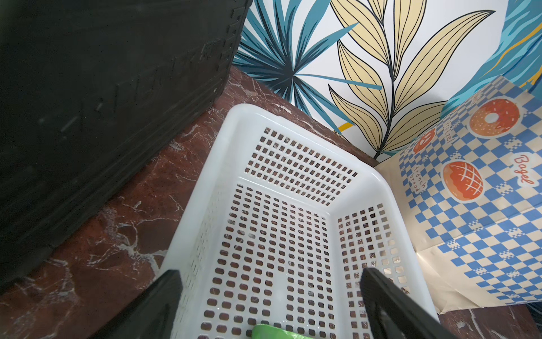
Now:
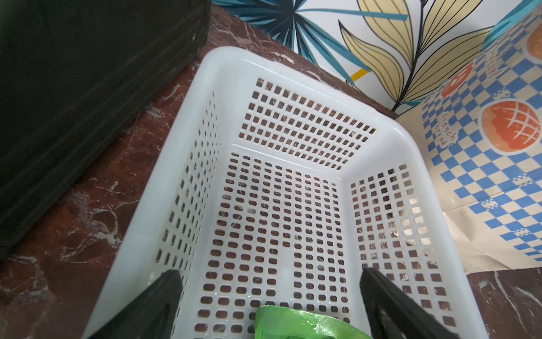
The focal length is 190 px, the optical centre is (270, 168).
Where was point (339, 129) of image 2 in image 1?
[328, 171]
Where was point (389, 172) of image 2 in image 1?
[370, 209]
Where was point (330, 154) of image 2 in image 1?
[320, 191]
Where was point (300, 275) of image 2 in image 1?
[292, 298]
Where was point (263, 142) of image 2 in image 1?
[265, 177]
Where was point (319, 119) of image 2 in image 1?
[312, 162]
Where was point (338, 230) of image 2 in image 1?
[326, 259]
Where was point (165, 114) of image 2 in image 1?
[184, 147]
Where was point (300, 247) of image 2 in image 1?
[292, 272]
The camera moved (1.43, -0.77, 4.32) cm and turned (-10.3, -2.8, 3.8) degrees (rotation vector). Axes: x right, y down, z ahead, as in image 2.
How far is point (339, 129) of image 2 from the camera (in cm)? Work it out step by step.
In image 1: (328, 171)
Lens distortion: small
Corrected for the turn = (328, 171) rotated by (10.3, 2.8, -3.8) degrees = (338, 132)
Shift in y = 132 - 129 = 3 px, too small to triangulate
Estimated depth ~ 24.2 cm
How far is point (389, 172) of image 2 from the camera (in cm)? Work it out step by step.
In image 1: (370, 209)
Lens distortion: small
Corrected for the turn = (370, 209) rotated by (10.3, 2.8, -3.8) degrees = (382, 168)
Shift in x = 382 - 389 = -7 px, too small to triangulate
Estimated depth ~ 24.3 cm
